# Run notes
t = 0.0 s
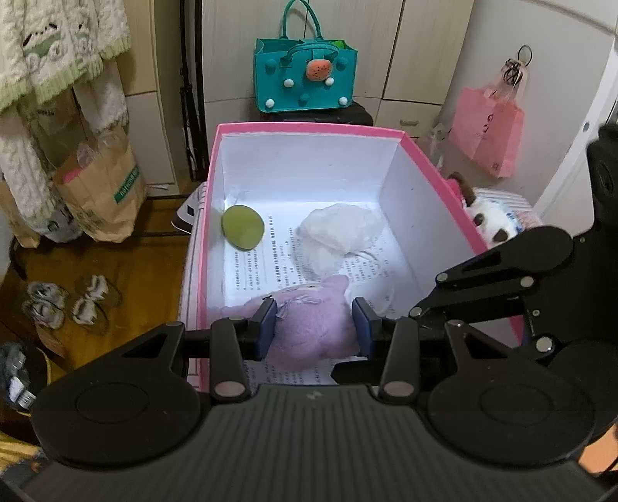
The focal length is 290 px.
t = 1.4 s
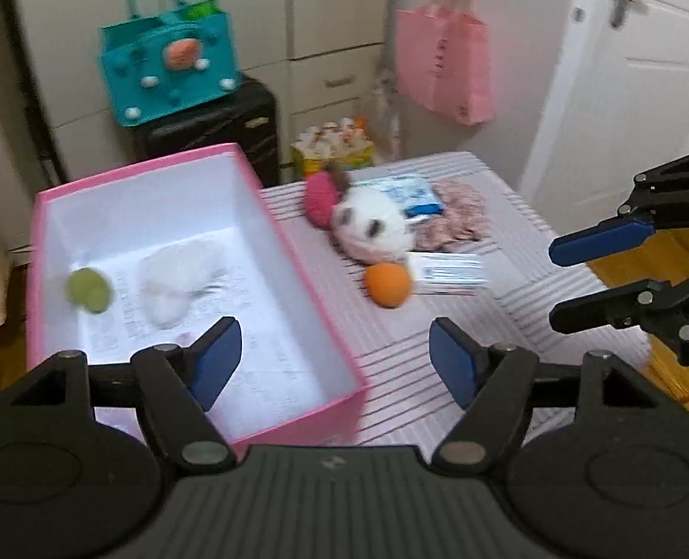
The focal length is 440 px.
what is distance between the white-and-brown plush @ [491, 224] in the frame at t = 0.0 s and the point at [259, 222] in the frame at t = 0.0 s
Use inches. I get 10.3 inches.
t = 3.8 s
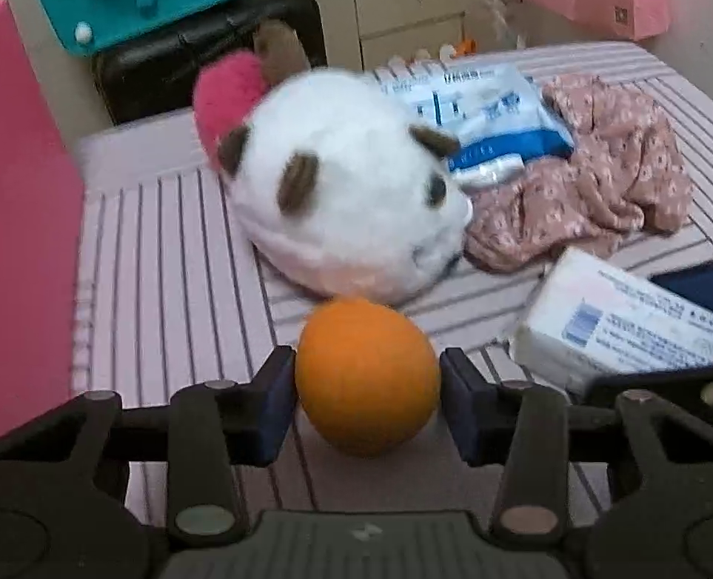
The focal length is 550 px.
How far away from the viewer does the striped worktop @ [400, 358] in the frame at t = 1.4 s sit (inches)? Somewhere near 15.5 inches.
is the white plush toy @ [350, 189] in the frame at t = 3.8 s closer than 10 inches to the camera Yes.
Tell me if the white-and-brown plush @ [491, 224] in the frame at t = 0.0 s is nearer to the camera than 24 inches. Yes.
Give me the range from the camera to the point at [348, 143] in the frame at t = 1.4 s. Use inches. About 53.7 inches.
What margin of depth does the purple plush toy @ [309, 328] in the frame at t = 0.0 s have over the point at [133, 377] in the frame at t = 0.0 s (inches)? Just about 3.4 inches.
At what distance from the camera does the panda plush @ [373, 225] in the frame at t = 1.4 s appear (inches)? Roughly 16.3 inches.
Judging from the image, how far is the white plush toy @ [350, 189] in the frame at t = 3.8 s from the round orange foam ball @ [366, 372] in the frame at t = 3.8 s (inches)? Around 1.9 inches.
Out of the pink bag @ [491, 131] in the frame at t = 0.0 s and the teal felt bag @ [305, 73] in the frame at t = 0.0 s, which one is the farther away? That would be the pink bag.
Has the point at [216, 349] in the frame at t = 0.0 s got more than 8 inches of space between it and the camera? No.
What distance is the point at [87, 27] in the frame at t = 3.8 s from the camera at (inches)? Estimated at 25.7 inches.
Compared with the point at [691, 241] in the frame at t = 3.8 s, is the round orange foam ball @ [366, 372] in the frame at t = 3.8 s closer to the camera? Yes.
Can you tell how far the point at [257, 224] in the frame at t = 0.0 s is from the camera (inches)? Estimated at 11.4 inches.
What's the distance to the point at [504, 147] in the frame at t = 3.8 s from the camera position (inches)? Somewhere near 8.3 inches.
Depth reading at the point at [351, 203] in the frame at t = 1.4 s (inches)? 17.0 inches.
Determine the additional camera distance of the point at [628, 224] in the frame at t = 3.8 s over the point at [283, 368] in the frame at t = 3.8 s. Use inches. Estimated 1.9 inches.
